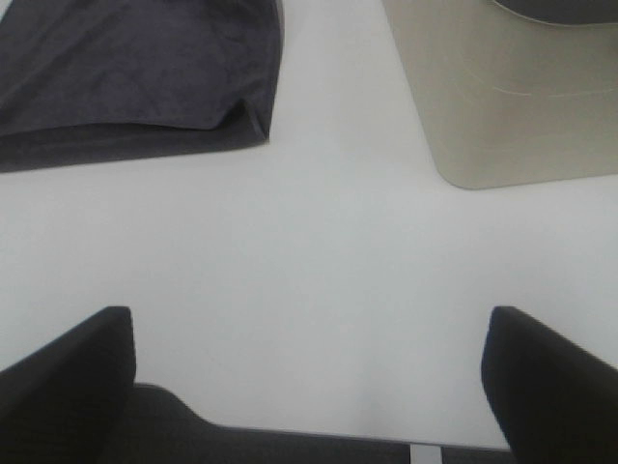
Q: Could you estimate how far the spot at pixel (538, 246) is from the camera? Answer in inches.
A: About 16.2 inches
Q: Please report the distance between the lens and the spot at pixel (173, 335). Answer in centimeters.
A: About 38.0 centimeters
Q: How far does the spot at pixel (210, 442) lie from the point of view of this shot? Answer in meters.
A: About 0.342 meters
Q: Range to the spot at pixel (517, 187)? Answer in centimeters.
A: About 44.2 centimeters
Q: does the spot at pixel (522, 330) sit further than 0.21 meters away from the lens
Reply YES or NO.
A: NO
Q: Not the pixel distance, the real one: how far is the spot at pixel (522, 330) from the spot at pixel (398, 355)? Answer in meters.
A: About 0.278 meters
